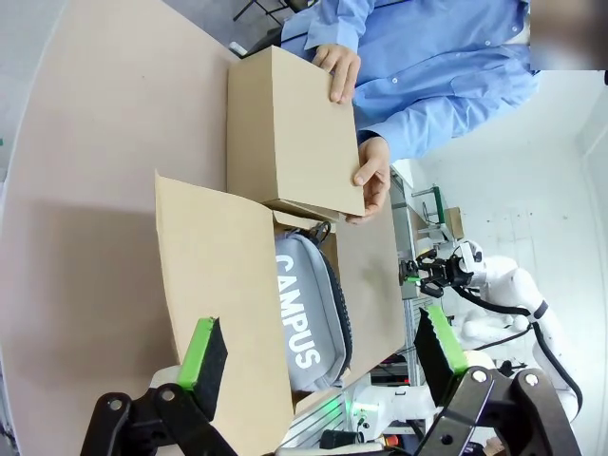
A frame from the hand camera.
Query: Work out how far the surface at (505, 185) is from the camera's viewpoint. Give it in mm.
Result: Maybe 2929 millimetres.
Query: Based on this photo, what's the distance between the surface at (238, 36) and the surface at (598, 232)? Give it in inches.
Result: They're about 132 inches apart.
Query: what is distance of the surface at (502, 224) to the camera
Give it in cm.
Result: Its depth is about 291 centimetres.
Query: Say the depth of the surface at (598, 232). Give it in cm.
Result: Somewhere near 230 centimetres.
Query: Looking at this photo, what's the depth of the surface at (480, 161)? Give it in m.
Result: The camera is 3.11 metres from the surface at (480, 161).
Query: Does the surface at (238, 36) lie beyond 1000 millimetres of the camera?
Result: Yes
